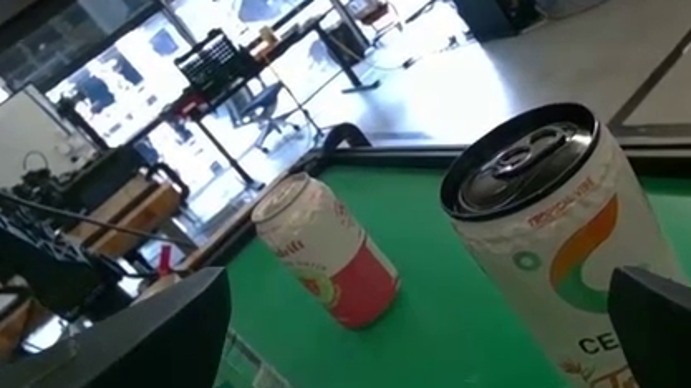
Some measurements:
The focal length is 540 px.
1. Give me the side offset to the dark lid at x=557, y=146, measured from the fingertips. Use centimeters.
right by 4.2 cm
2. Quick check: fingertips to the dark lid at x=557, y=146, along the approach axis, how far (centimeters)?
6.3 cm
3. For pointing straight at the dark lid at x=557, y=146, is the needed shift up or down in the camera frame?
up
